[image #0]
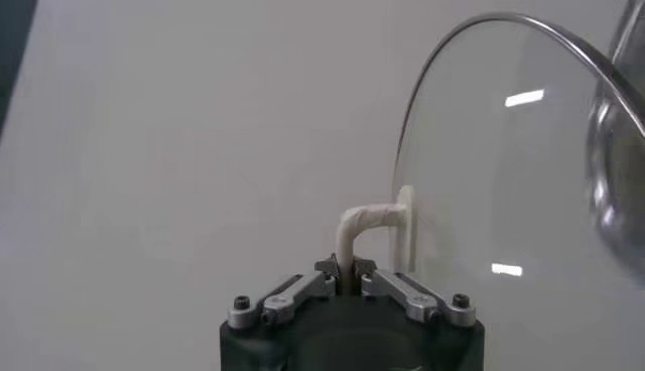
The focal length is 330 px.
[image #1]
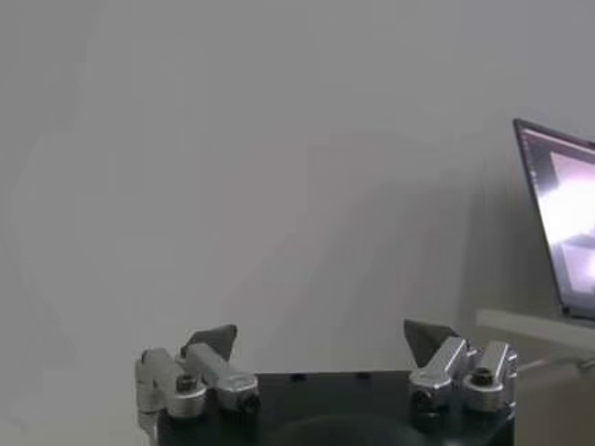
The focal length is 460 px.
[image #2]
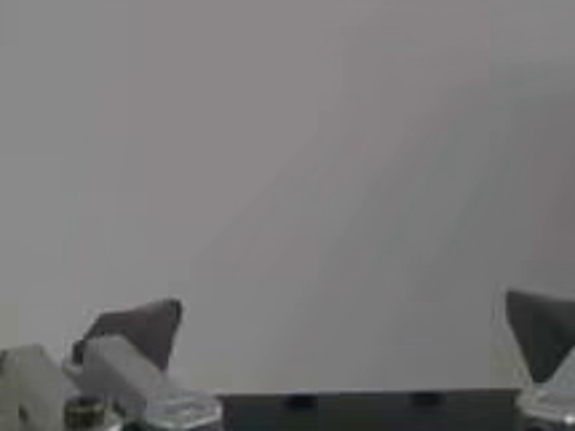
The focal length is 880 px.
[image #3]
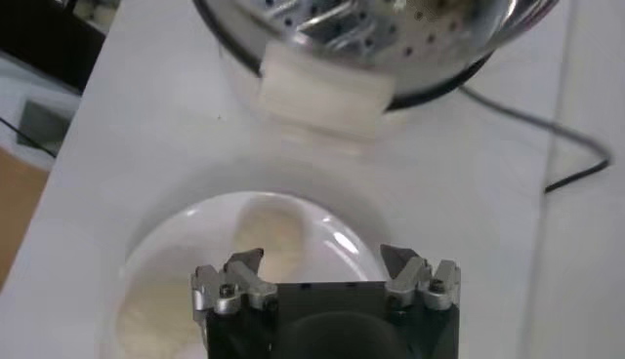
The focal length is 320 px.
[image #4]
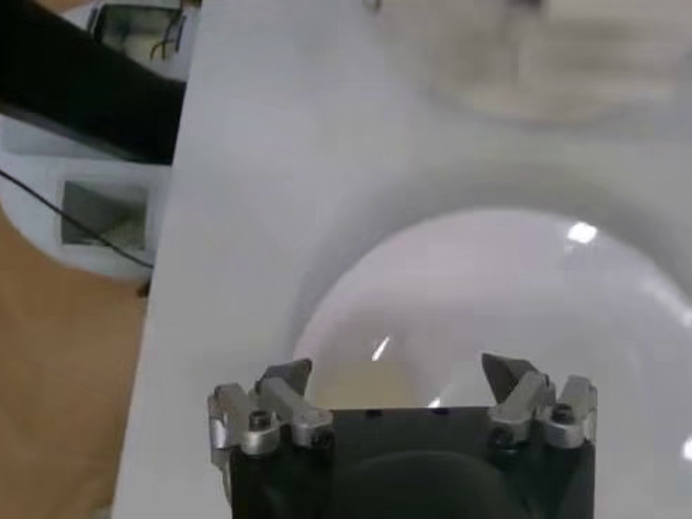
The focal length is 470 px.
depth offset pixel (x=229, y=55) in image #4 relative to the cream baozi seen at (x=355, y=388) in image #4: 6.3 cm
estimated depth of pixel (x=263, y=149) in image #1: 54.8 cm
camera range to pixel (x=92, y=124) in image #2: 53.5 cm
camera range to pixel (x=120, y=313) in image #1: 50.1 cm
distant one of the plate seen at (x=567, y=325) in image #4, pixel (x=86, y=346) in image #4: Pixel (x=86, y=346) in image #4
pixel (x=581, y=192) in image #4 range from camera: 34.4 cm
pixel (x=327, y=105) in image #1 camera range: 57.0 cm
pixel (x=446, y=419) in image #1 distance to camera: 14.4 cm
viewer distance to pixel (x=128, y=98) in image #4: 83.7 cm
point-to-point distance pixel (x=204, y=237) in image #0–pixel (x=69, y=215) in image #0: 24.0 cm
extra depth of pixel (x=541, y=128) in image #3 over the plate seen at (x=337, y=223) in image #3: 7.5 cm
